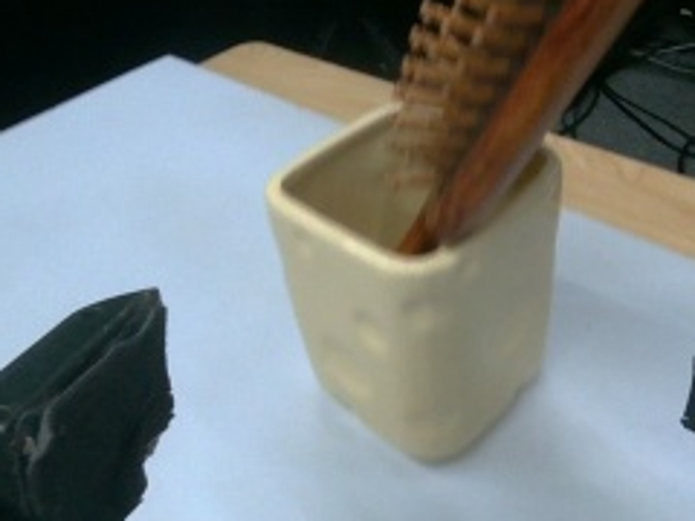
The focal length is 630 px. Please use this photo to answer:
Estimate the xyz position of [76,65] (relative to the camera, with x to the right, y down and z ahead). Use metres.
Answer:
(-0.506, -0.365, 1.209)

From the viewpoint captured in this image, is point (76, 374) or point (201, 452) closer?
point (76, 374)

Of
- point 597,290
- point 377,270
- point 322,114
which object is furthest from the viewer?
point 322,114

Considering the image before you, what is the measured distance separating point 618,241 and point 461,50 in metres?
0.23

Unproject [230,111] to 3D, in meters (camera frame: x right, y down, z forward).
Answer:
(-0.094, -0.120, 0.519)

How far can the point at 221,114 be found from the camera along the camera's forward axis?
51.8 centimetres

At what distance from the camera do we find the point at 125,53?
1269mm

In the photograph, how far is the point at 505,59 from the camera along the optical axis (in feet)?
0.47

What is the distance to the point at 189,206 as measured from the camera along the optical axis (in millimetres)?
423

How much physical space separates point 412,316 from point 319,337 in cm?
6.2

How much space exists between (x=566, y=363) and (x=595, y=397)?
2.2 cm

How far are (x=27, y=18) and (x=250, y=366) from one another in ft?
3.51

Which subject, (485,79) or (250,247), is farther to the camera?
(250,247)

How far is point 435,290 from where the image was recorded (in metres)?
0.19

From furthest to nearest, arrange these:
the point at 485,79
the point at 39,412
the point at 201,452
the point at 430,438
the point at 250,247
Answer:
1. the point at 250,247
2. the point at 201,452
3. the point at 430,438
4. the point at 485,79
5. the point at 39,412

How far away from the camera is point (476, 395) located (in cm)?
23.1

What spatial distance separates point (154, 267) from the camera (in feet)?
1.24

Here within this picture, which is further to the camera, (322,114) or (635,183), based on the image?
(322,114)

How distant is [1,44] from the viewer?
3.649ft

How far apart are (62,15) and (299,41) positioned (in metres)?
0.57

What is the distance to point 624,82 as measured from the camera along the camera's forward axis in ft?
5.57

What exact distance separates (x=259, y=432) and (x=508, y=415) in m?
0.11

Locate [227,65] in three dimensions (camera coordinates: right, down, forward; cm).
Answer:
(-11.7, -19.2, 63.1)
